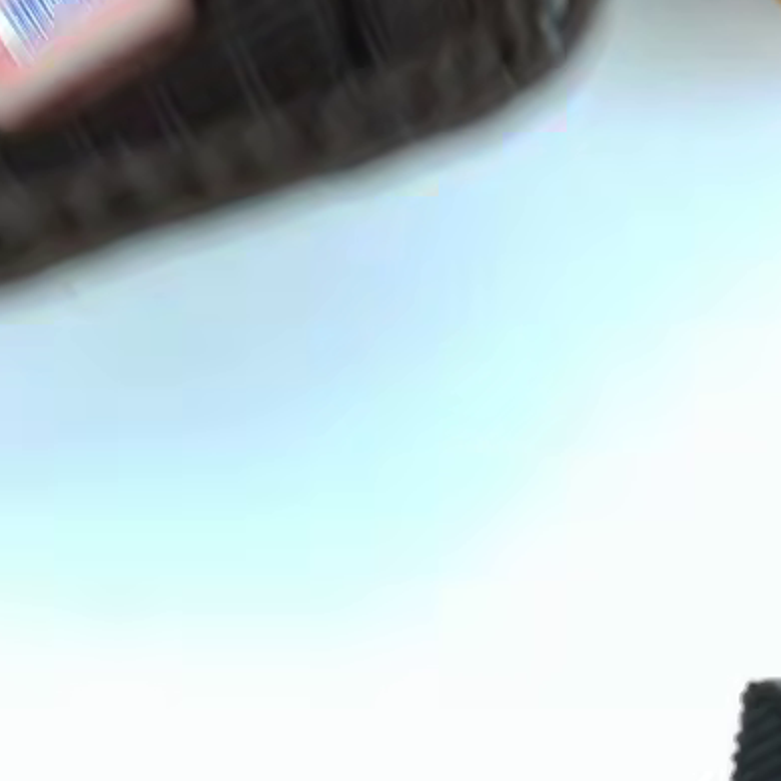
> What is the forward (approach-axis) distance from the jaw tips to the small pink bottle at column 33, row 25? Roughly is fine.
16 centimeters
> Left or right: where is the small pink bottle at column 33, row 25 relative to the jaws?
left
